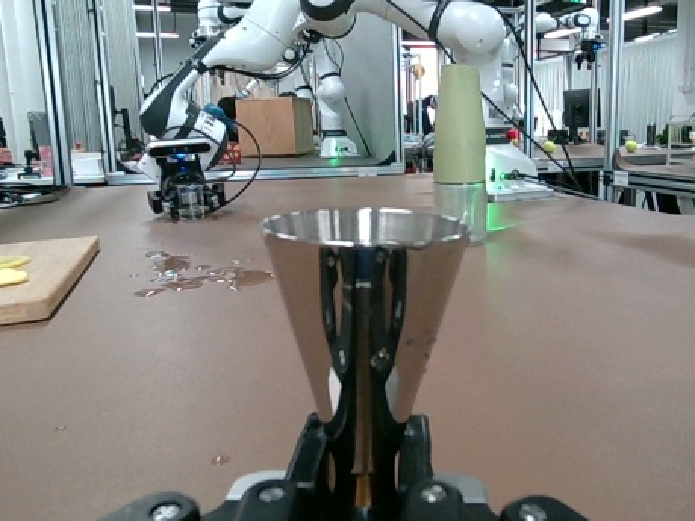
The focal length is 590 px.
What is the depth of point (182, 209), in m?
1.070
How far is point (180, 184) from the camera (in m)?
1.061
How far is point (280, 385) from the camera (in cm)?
36.3
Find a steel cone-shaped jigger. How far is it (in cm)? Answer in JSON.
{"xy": [365, 274], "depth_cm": 11.3}
